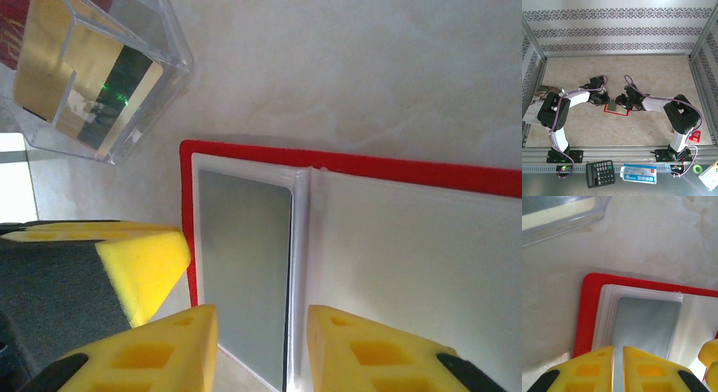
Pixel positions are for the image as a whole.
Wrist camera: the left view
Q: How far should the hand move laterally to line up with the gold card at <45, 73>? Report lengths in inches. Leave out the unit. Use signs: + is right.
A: -4.3
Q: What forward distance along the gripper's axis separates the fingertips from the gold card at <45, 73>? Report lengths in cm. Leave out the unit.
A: 10.2
